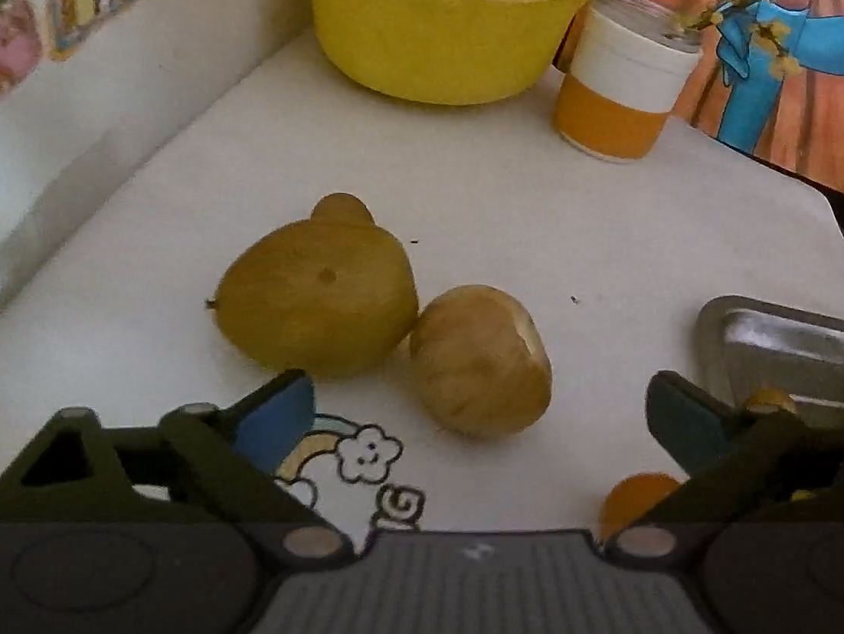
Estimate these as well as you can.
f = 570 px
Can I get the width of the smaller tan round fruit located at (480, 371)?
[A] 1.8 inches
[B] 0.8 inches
A
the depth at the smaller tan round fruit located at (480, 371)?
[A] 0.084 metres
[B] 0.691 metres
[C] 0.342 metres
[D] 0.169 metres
D
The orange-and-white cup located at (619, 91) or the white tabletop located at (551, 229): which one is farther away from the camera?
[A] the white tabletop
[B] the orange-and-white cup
B
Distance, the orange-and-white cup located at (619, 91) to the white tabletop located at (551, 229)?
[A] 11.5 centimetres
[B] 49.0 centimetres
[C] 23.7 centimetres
A
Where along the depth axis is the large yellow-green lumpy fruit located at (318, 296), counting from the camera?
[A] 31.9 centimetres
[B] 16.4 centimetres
B
